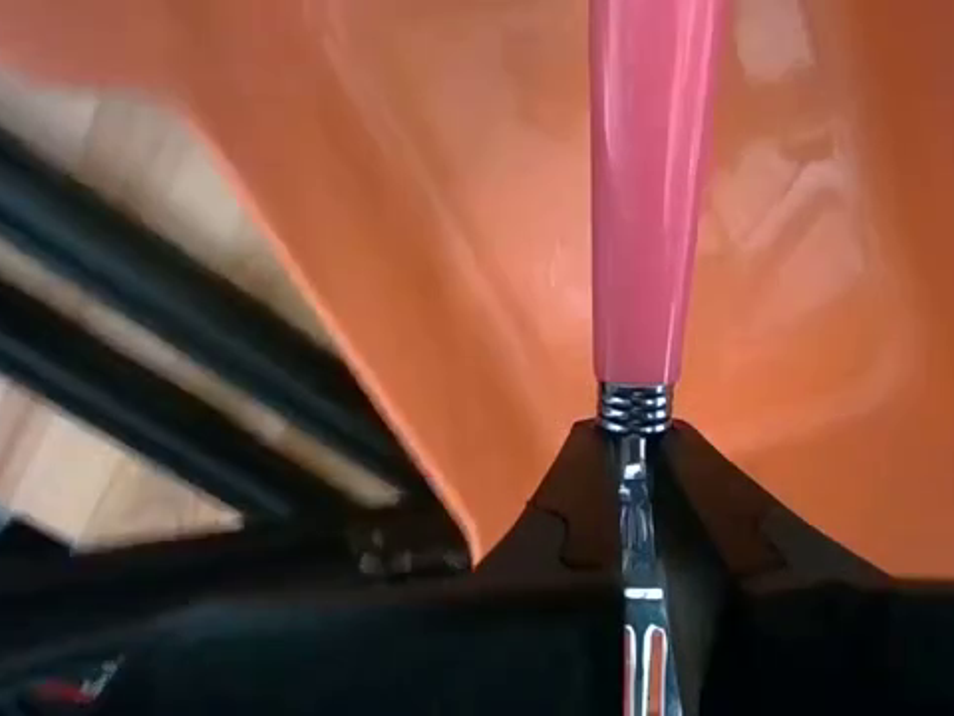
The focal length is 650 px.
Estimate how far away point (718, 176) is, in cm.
16.8
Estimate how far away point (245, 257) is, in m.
0.206
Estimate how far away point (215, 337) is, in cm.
20.4
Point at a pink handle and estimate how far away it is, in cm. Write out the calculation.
Pixel: (656, 42)
Edge pixels: (593, 192), (700, 192)
Apparent size = 700 - 593 = 107 px
Actual size ≈ 1.4 cm
Distance = focal length × actual size / apparent size = 650 × 1.4 / 107 = 8.5 cm
